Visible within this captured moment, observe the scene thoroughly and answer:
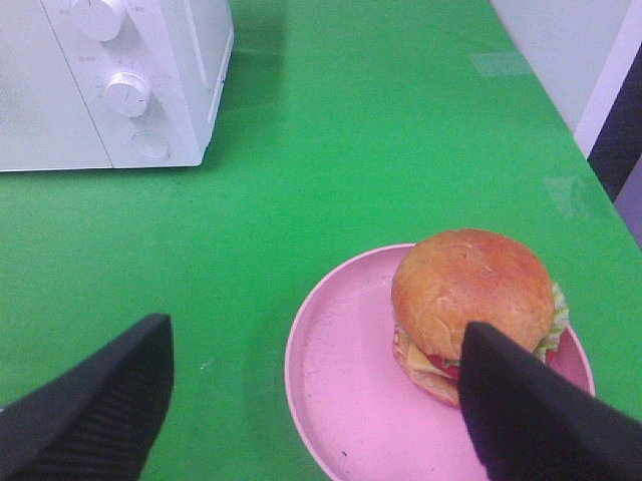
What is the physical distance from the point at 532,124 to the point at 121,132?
42.8cm

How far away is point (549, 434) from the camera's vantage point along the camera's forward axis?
0.276ft

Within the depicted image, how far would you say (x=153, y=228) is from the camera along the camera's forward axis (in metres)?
0.475

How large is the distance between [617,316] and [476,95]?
0.301 meters

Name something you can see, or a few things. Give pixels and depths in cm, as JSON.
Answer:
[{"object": "pink plate", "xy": [341, 392], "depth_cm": 36.1}, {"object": "glossy brown-bunned burger", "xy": [471, 291], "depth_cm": 30.4}]

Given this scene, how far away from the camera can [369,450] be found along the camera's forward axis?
0.334m

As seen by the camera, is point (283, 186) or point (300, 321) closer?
point (300, 321)

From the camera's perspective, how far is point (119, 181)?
520 mm

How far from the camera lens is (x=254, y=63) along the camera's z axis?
2.159 ft

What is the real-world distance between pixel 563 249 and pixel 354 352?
0.688ft

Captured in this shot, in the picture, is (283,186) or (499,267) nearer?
(499,267)

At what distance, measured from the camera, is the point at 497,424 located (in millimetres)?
103

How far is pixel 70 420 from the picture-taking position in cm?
7.1

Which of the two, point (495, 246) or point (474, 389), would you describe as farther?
point (495, 246)

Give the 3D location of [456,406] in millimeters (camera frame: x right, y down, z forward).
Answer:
(93, 126, 346)

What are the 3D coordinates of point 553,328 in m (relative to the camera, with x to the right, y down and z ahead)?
(0.149, 0.068, 0.324)

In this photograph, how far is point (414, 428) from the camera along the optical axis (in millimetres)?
343

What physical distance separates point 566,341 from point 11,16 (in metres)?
0.484
